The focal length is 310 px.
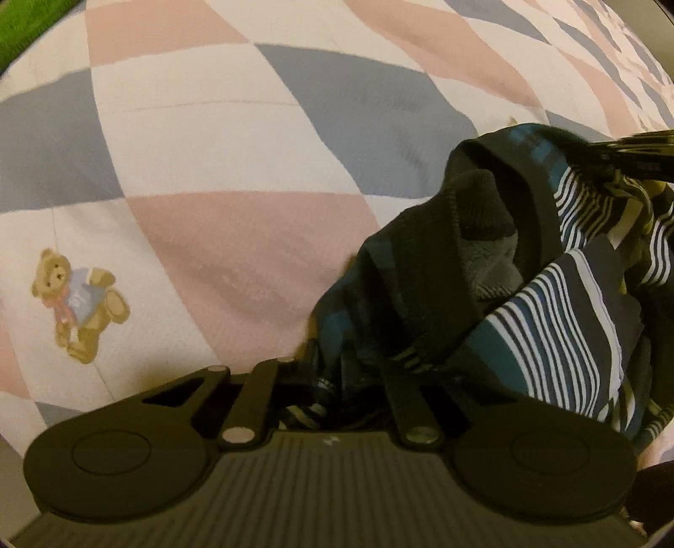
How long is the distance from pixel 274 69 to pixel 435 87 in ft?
0.350

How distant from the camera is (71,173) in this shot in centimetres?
12.5

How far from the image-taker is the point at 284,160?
0.497ft

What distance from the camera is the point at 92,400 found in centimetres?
11.1

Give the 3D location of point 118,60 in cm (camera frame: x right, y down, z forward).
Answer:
(-14.9, -14.5, 14.1)

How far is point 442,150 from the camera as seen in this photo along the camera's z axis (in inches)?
6.61

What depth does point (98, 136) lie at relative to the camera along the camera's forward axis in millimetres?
132

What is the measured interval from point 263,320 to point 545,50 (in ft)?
1.201

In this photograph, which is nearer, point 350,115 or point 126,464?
point 126,464

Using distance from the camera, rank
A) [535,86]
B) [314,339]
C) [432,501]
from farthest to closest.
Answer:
1. [535,86]
2. [314,339]
3. [432,501]

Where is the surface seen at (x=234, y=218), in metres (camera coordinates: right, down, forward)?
(-0.047, -0.025, 0.143)

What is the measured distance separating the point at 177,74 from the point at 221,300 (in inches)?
5.53

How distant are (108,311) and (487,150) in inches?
8.61

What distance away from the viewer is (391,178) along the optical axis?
160 mm

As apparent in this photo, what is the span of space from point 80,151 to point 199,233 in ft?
0.323

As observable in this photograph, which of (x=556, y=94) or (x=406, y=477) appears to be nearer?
(x=406, y=477)

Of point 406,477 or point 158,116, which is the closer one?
point 406,477

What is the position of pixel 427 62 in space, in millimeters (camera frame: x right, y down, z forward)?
(68, -151, 185)

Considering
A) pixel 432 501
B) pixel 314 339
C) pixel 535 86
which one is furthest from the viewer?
pixel 535 86

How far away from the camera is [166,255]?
0.134 meters

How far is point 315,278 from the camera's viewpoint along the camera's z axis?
5.73 inches

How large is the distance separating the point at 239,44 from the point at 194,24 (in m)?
0.048

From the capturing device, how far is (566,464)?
0.040m
